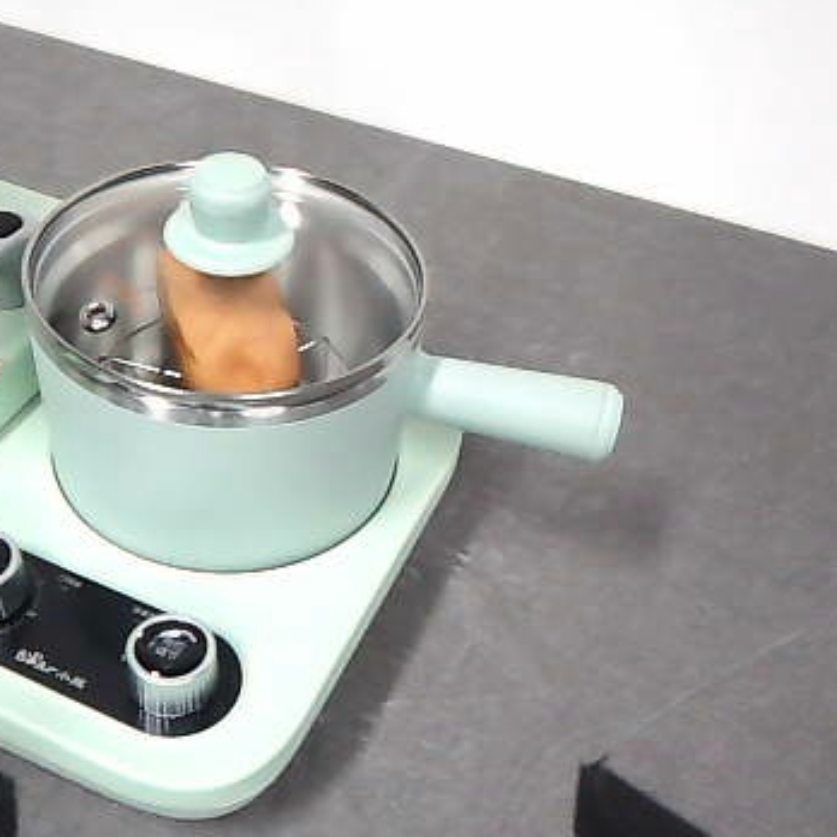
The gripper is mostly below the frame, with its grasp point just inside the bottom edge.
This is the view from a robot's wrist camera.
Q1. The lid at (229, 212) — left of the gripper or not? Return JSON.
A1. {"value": true}

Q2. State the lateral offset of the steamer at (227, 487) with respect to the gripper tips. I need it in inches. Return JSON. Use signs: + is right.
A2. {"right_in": -0.9}

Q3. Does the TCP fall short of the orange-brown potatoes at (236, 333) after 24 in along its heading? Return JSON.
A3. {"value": false}

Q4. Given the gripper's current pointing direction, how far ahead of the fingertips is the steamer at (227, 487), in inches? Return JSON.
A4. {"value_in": 10.8}

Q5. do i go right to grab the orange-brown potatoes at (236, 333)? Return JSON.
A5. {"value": false}

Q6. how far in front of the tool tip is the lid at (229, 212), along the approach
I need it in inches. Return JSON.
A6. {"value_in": 11.9}

